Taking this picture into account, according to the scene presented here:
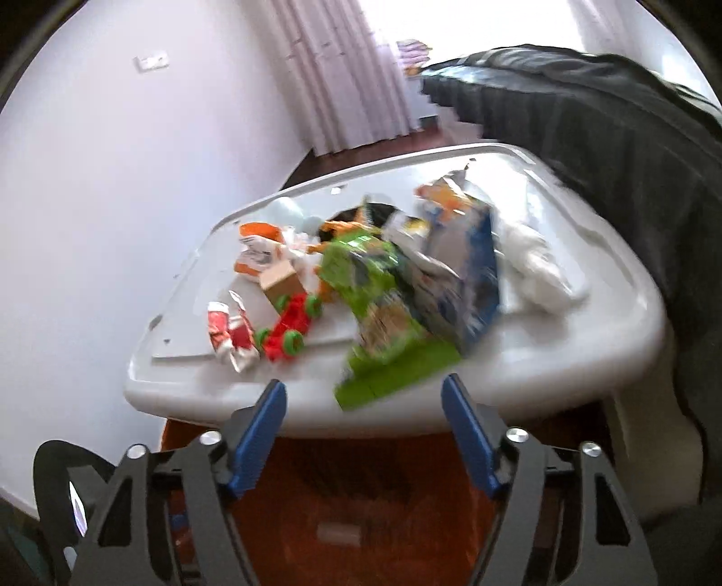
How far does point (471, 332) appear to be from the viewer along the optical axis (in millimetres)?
164

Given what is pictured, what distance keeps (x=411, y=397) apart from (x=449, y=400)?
2.80 inches

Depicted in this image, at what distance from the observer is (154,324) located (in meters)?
0.352

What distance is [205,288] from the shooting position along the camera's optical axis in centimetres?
36.5

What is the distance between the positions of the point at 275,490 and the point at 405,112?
7.374 feet

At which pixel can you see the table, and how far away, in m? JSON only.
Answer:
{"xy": [582, 342], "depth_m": 0.148}

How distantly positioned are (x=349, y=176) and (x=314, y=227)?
0.176 m

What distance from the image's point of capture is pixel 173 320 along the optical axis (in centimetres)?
33.9

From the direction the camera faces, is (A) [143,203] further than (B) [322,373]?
Yes

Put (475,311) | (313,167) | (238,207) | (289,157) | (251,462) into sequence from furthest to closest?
1. (313,167)
2. (289,157)
3. (238,207)
4. (475,311)
5. (251,462)

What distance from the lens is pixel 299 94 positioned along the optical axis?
5.032ft

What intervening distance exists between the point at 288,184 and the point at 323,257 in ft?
5.096

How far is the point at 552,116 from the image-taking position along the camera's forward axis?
0.250 meters

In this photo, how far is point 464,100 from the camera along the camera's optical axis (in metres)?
0.586

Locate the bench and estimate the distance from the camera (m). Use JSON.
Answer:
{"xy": [563, 355], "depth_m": 0.147}

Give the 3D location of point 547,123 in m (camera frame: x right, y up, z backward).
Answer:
(0.276, 0.284, -0.277)

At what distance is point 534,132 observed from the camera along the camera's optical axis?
1.057 feet

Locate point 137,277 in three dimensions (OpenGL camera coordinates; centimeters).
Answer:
(-64.2, 9.7, -58.9)

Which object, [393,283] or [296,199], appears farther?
[296,199]
